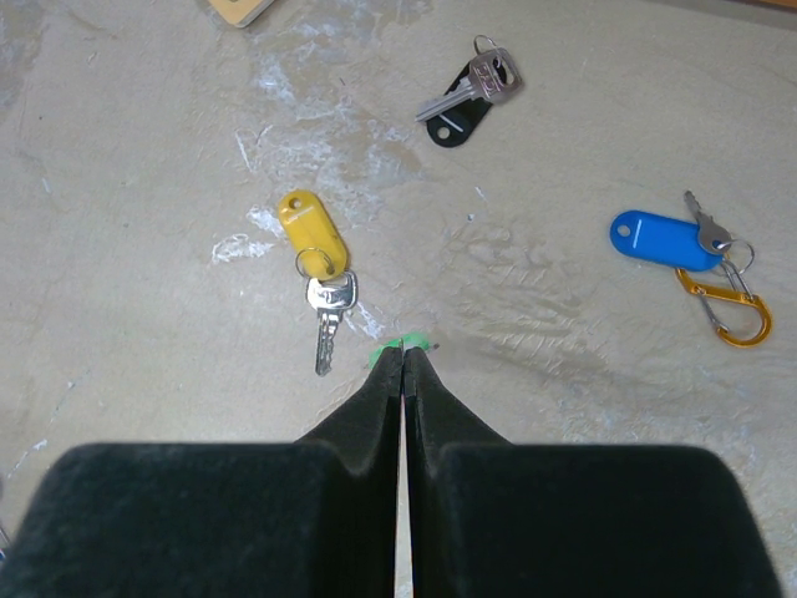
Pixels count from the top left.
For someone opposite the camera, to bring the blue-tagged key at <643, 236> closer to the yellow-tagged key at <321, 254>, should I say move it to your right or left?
right
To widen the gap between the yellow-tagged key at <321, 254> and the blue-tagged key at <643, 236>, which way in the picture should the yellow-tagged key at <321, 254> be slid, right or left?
left
